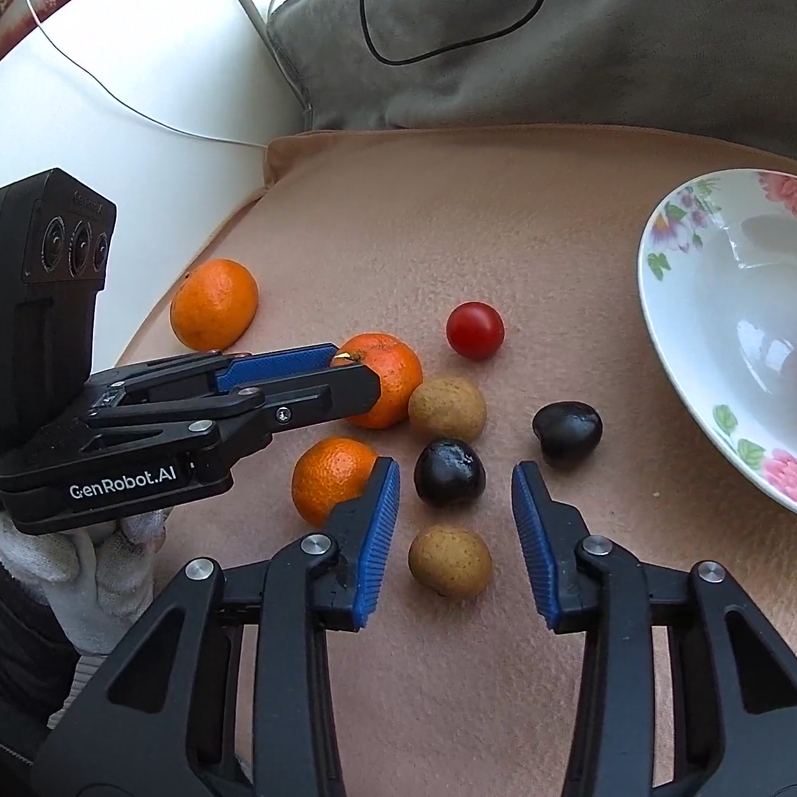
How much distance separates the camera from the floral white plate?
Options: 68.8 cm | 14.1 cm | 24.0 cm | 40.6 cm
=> 14.1 cm
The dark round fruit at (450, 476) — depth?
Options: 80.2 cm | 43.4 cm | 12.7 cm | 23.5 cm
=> 12.7 cm
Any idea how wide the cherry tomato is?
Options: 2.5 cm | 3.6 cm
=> 2.5 cm
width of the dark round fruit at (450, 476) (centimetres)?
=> 2.4 cm.
